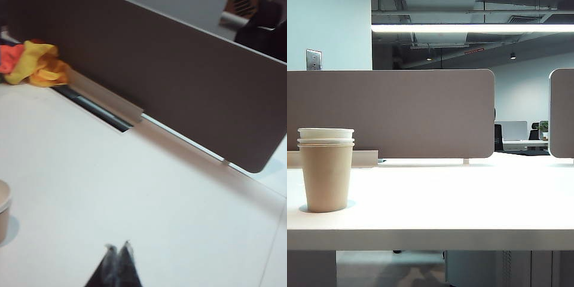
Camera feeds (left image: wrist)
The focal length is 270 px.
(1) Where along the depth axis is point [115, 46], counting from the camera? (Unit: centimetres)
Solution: about 89.9 cm
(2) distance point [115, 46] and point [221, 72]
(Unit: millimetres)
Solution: about 365 mm
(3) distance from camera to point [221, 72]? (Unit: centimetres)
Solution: about 74.3 cm
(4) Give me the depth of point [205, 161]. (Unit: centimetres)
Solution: about 86.1 cm
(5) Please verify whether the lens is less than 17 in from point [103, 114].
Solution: no
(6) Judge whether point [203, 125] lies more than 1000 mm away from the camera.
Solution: no
